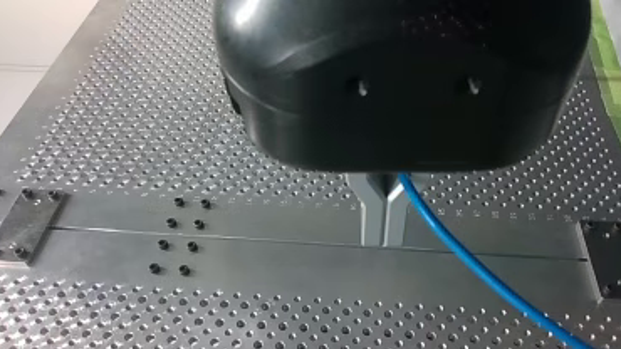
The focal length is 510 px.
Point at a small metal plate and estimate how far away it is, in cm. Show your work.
Pixel: (12, 247)
Edge pixels: (2, 266), (43, 191)
Apparent span = sqrt((43 - 2)^2 + (266 - 191)^2) = 85 px
Actual span: about 9.4 cm
Distance = focal length * actual span / apparent span = 510 * 9.4 / 85 = 56.4 cm
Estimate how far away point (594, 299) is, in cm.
49.0
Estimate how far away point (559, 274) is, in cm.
50.3
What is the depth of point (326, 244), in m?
0.523
